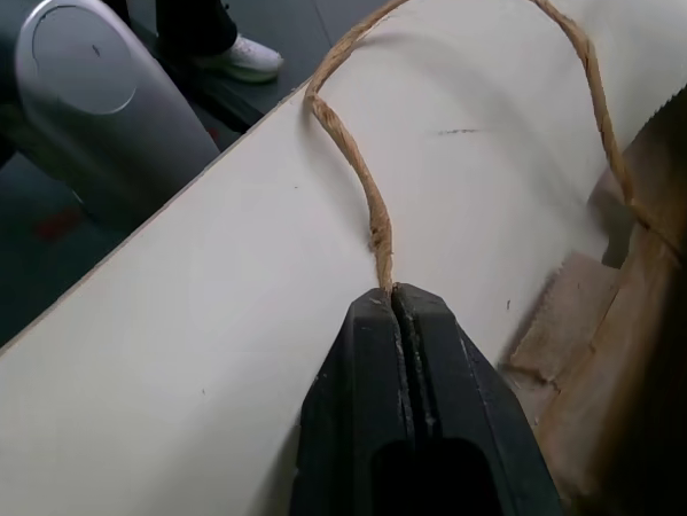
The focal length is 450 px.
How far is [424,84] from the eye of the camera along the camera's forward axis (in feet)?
0.461

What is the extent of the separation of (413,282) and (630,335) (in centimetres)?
6.0

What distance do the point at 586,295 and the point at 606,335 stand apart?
11 mm

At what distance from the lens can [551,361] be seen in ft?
0.354

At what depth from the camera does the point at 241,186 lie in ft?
0.358

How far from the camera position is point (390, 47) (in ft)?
0.468

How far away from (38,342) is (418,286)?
81 millimetres

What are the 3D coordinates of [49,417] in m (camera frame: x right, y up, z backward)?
(-0.053, -0.029, -0.081)

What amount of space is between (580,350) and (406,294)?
0.051m

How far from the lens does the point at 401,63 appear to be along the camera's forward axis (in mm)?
141

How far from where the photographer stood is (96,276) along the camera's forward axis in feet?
0.301

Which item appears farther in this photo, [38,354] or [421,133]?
[421,133]

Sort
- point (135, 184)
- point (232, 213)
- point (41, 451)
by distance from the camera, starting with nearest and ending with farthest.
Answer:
point (41, 451)
point (232, 213)
point (135, 184)

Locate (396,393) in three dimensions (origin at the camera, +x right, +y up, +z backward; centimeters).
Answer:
(0.8, -1.9, -6.4)

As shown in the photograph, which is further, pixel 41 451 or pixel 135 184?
pixel 135 184

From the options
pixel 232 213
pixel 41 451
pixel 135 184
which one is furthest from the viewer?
pixel 135 184

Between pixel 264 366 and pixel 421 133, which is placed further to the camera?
pixel 421 133

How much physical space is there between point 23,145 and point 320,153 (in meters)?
0.244

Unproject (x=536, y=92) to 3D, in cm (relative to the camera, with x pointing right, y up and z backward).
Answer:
(6.6, 5.7, -15.3)

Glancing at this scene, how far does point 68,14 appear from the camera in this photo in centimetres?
24.7

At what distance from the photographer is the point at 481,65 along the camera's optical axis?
15.1 cm

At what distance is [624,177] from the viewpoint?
0.145 m

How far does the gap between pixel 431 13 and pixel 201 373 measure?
13.9cm
